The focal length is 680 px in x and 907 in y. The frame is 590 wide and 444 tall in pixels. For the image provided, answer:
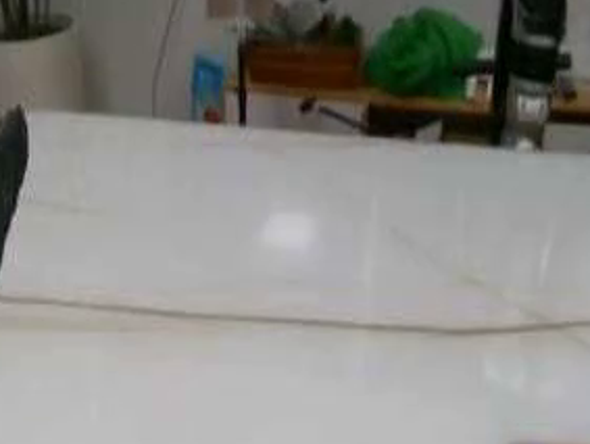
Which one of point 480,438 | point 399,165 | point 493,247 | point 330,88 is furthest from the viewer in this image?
point 330,88

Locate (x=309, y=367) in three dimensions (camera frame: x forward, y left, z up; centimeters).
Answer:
(50.9, -0.8, -7.8)

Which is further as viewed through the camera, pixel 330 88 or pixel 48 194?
pixel 330 88

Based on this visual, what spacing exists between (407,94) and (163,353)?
1518mm

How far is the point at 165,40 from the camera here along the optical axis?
7.866ft

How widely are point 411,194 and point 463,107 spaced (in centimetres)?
121.5

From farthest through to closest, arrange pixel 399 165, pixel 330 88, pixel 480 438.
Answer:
1. pixel 330 88
2. pixel 399 165
3. pixel 480 438

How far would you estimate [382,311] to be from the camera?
559 mm

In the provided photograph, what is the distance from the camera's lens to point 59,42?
2.140 metres

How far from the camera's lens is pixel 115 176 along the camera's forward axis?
2.458 feet

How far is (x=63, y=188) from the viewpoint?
72.4 centimetres

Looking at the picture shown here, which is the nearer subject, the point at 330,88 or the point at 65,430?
the point at 65,430

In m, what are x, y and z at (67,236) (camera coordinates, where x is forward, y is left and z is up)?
(0.646, 0.222, -0.010)

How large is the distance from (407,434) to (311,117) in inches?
61.47

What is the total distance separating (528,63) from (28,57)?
169.1 centimetres

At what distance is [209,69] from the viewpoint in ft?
7.375

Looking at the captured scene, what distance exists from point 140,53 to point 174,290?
77.80 inches

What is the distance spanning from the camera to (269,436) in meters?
0.458

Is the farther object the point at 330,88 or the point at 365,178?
the point at 330,88

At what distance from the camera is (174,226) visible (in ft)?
2.170

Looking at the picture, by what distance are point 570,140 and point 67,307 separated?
62.38 inches

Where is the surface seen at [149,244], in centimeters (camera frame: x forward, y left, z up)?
(63.4, 14.0, -1.5)

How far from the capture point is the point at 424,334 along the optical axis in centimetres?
53.8
